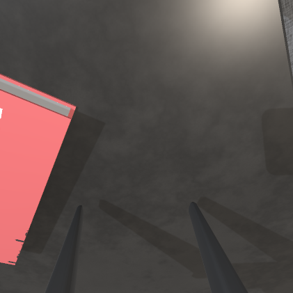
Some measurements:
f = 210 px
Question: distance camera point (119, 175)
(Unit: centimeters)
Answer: 11.9 cm

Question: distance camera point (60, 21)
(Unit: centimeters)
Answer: 7.5 cm

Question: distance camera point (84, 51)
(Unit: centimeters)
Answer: 8.1 cm

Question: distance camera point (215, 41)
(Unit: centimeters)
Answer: 8.6 cm

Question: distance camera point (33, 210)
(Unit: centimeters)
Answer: 10.8 cm

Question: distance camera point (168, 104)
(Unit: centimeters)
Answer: 9.8 cm

